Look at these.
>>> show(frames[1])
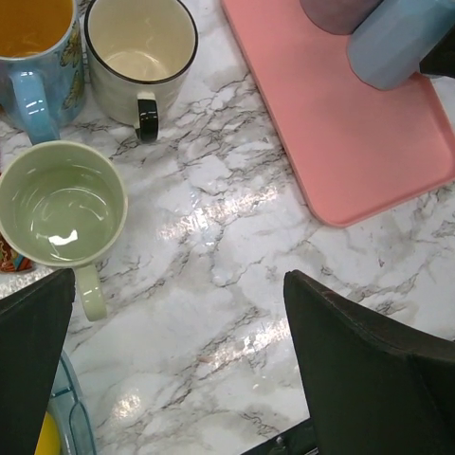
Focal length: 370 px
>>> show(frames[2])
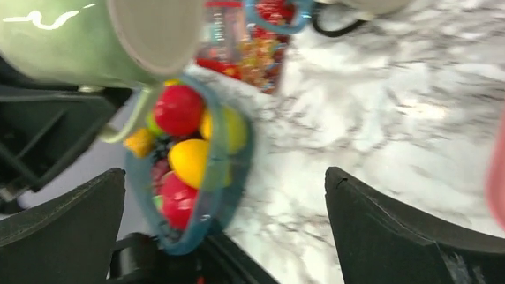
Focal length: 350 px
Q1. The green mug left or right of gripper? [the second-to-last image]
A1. Left

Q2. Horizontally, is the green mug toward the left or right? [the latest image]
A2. Left

